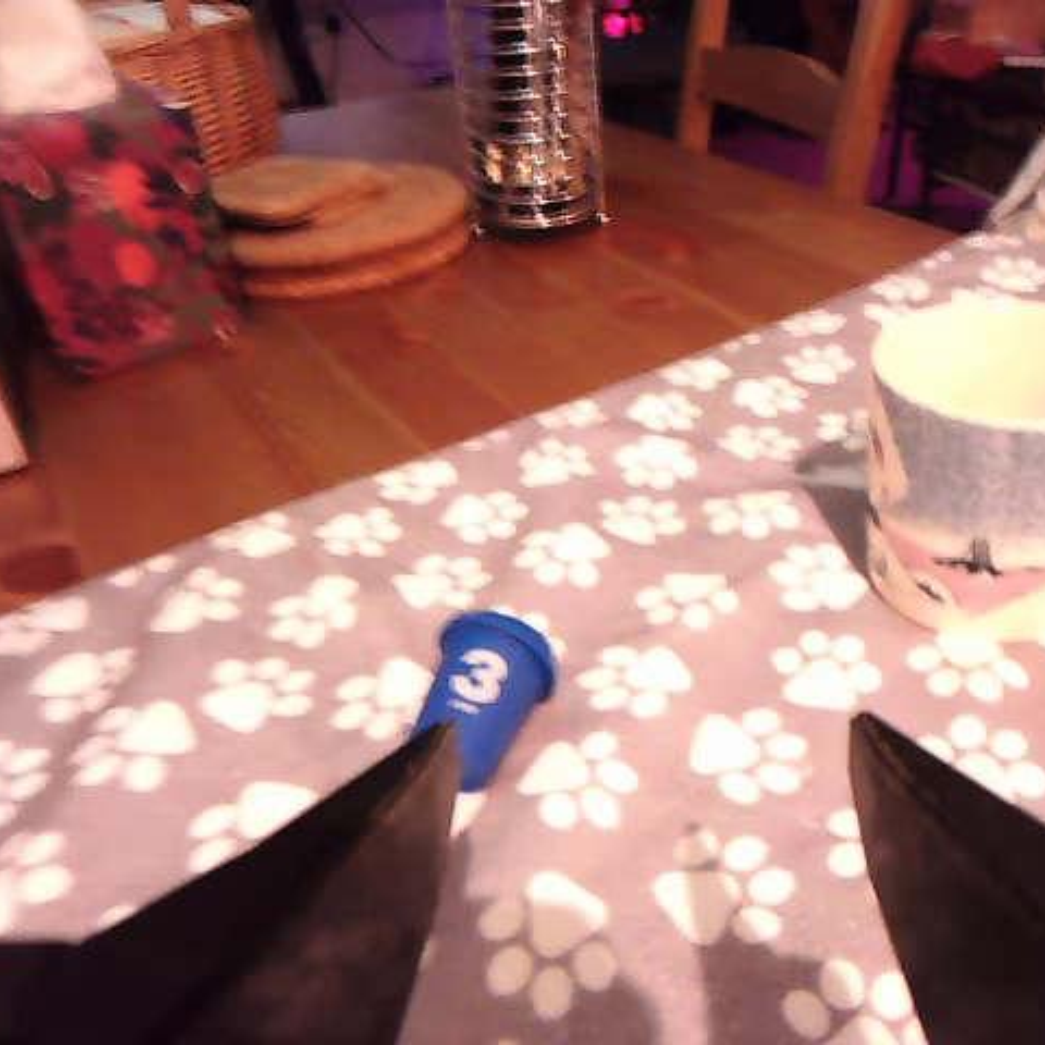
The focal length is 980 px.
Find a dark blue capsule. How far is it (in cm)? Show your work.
Position in the image: (484, 686)
Edges: (436, 669), (522, 728)
Size in pixels = √((522 - 436)² + (728 - 669)²) = 104 px
Real size ≈ 2.8 cm
Depth = focal length × real size / size in pixels = 980 × 2.8 / 104 = 26.4 cm
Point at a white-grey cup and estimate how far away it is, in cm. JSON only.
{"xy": [1017, 469], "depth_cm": 26.1}
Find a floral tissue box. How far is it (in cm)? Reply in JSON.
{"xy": [99, 218], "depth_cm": 47.1}
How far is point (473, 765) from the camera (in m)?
0.256
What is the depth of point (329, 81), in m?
3.341
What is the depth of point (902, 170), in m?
2.822
